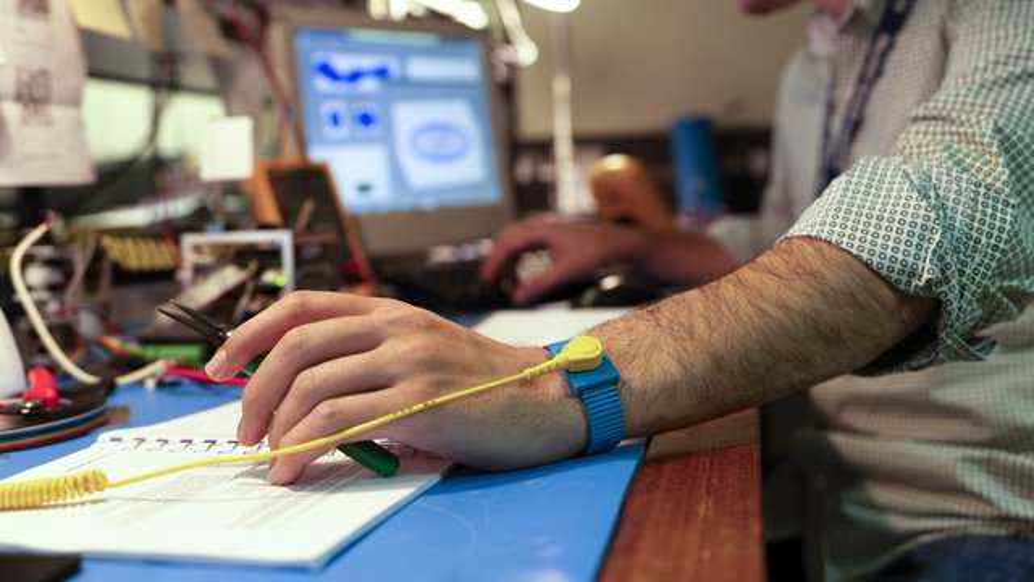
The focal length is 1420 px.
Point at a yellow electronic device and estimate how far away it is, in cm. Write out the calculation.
Location: (312, 222)
Endpoints: (265, 160), (365, 293)
Size in pixels = √((365 − 265)² + (293 − 160)²) = 166 px
Real size ≈ 21.0 cm
Depth = focal length × real size / size in pixels = 1420 × 21.0 / 166 = 179.6 cm
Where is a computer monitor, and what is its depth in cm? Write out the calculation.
Location: (403, 125)
Endpoints: (325, 12), (477, 235)
Size in pixels = √((477 − 325)² + (235 − 12)²) = 270 px
Real size ≈ 41.1 cm
Depth = focal length × real size / size in pixels = 1420 × 41.1 / 270 = 216.2 cm
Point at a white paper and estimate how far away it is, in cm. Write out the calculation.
Location: (543, 324)
Endpoints: (477, 330), (627, 311)
Size in pixels = √((627 − 477)² + (330 − 311)²) = 151 px
Real size ≈ 17.9 cm
Depth = focal length × real size / size in pixels = 1420 × 17.9 / 151 = 168.3 cm
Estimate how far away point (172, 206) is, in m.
2.056
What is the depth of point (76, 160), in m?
1.645
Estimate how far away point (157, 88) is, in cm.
209.9
